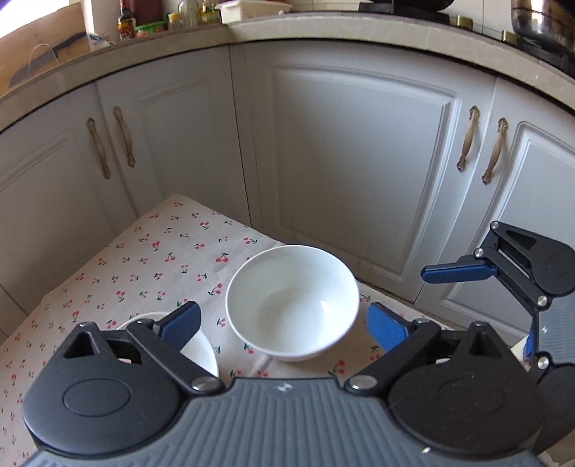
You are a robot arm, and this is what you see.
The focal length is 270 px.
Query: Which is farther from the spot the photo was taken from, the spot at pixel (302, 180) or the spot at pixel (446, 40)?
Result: the spot at pixel (302, 180)
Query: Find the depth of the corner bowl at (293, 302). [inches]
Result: about 10.5 inches
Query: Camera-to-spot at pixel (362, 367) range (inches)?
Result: about 8.4 inches
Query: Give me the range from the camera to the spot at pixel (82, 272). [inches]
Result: about 11.8 inches
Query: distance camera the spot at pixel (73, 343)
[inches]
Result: about 2.7 inches
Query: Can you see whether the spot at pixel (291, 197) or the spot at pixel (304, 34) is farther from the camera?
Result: the spot at pixel (291, 197)
